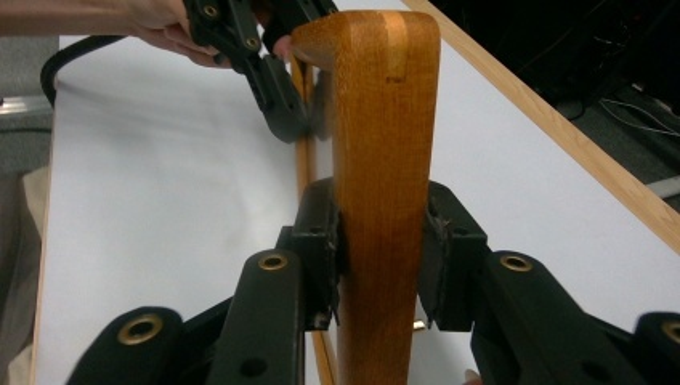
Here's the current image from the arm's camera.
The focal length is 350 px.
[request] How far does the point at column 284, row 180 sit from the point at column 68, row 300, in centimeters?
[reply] 17.5cm.
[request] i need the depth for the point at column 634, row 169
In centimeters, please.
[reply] 141.8cm.
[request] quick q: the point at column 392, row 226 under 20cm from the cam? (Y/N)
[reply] Y.
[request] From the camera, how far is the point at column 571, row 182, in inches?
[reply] 14.5in.
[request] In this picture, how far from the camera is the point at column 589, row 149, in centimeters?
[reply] 43.8cm.
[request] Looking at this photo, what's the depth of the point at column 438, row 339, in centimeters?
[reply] 24.2cm.
